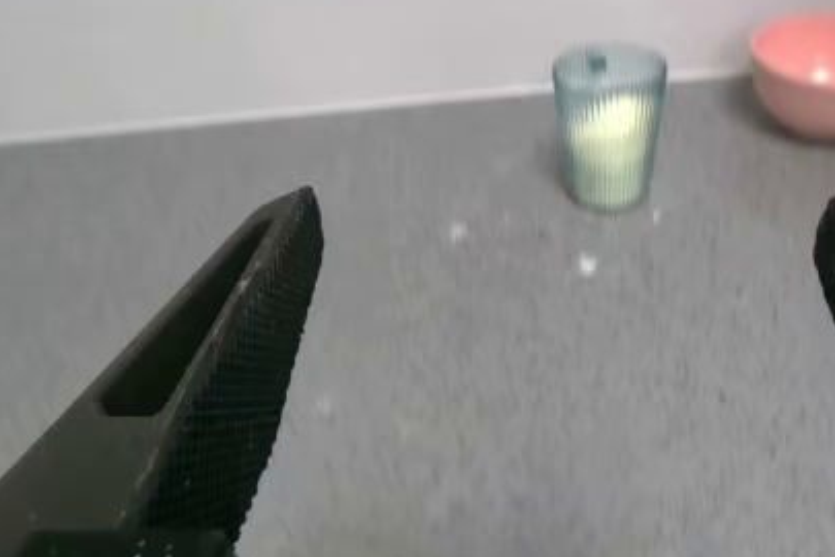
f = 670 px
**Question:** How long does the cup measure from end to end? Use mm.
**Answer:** 129 millimetres.

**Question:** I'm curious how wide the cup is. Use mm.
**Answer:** 76 millimetres.

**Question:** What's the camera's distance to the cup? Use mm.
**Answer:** 483 millimetres.

